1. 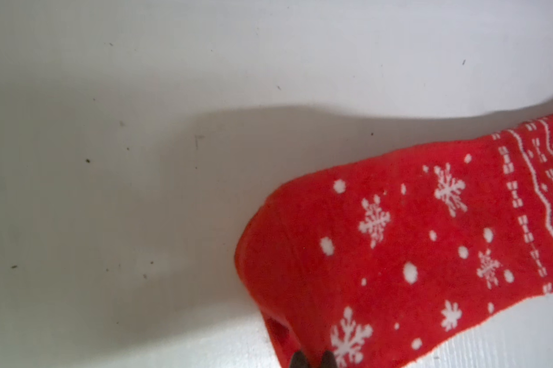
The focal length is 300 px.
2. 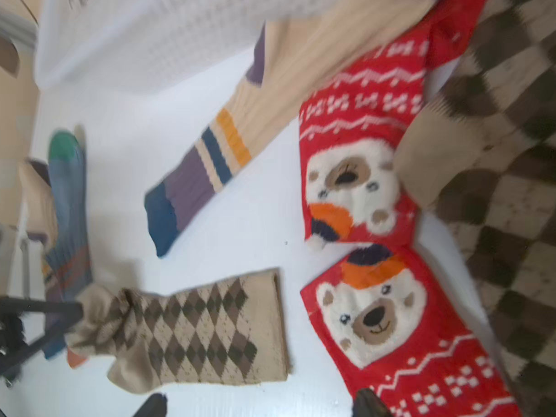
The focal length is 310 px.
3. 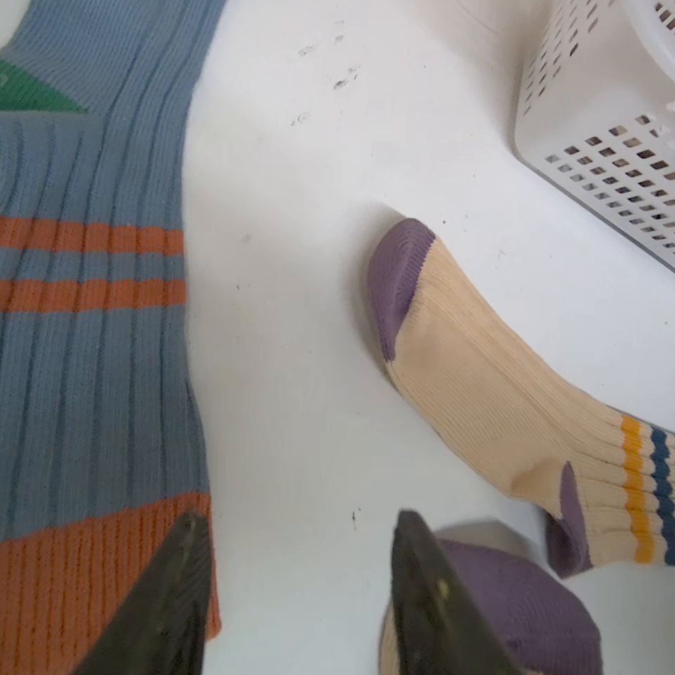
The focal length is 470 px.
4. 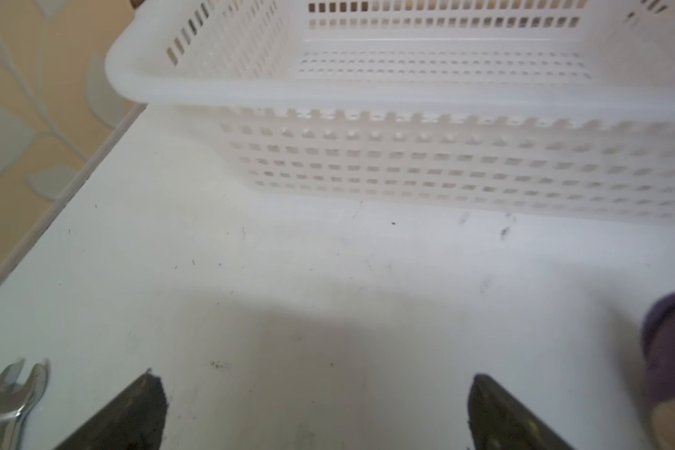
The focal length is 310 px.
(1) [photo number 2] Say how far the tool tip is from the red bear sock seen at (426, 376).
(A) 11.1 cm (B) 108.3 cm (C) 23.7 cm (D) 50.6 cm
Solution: A
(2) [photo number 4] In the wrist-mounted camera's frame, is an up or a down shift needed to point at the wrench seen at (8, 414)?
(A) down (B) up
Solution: A
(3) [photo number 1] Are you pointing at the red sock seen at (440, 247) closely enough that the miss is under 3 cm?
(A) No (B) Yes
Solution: A
